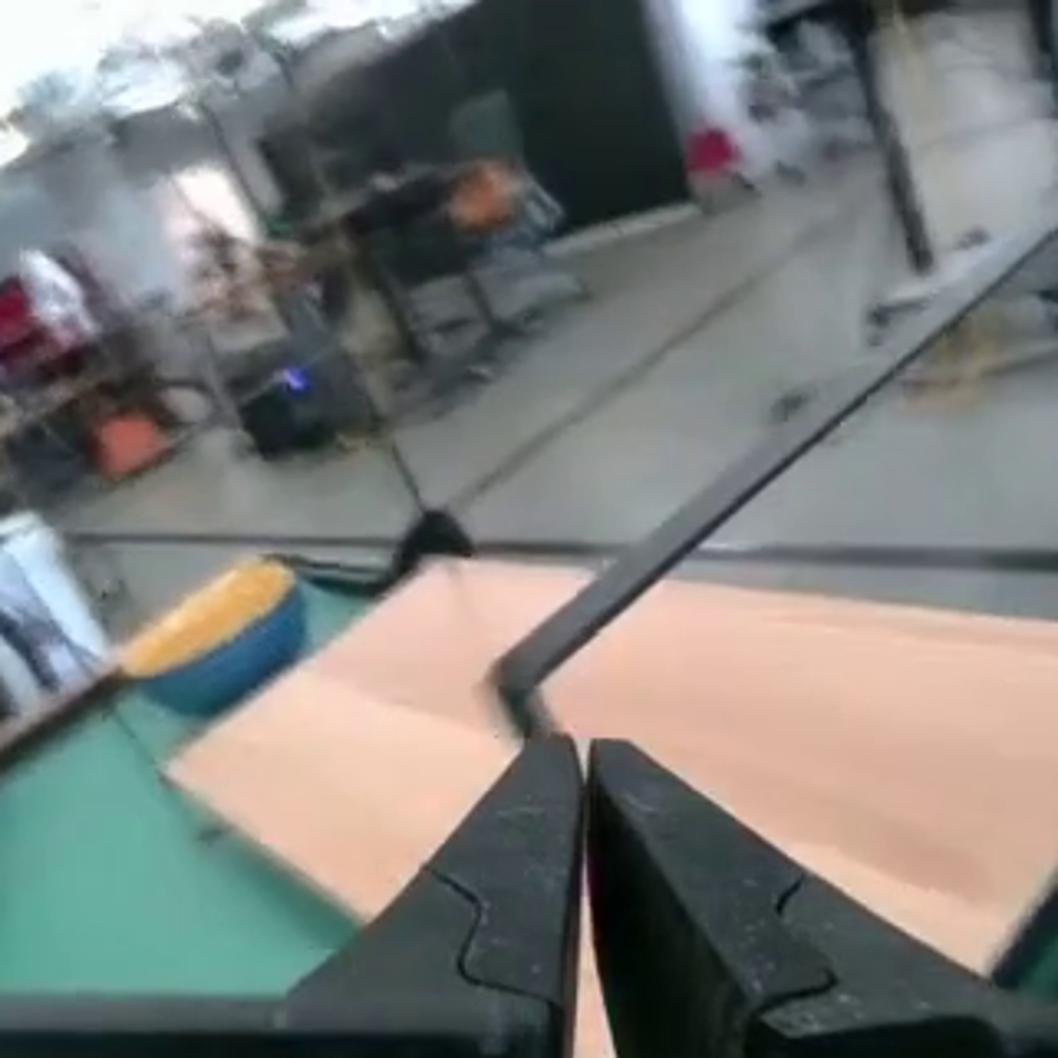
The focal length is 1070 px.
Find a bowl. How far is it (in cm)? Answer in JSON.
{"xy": [219, 644], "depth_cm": 67.4}
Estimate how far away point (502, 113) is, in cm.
418.4
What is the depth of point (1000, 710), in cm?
32.1
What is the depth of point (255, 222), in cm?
413.1
